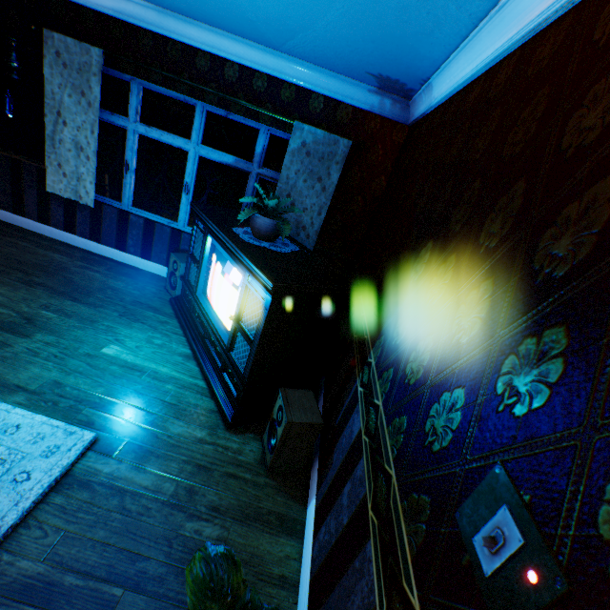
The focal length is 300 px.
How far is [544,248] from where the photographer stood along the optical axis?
831mm

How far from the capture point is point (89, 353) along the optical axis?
2.91m

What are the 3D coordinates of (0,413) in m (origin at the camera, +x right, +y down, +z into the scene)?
(-2.12, 0.75, 2.13)

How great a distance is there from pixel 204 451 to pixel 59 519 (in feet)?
2.96

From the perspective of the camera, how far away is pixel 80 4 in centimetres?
354

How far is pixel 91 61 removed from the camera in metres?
3.67

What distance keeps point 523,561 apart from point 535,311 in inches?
21.6

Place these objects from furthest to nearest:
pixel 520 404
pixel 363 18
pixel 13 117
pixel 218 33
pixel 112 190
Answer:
pixel 112 190 → pixel 13 117 → pixel 218 33 → pixel 363 18 → pixel 520 404

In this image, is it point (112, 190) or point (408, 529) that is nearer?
point (408, 529)

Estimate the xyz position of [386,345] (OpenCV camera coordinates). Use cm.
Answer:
(48, 24, 181)

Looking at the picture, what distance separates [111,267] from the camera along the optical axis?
4.49 metres

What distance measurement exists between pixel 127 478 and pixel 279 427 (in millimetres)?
1067

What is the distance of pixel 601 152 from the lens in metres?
0.75

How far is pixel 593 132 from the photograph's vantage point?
2.63 ft

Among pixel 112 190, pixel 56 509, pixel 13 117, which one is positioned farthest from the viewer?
pixel 112 190

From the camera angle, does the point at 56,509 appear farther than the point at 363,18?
No

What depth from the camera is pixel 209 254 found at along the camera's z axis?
3.45 metres

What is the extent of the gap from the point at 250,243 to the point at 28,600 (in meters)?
2.53

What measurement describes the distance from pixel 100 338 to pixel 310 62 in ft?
12.3

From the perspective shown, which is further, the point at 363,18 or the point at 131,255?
the point at 131,255

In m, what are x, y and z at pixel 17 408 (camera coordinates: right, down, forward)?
(-2.07, 0.74, 2.20)

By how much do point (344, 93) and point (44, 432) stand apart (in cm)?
431

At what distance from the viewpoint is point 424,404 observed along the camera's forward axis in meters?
1.16
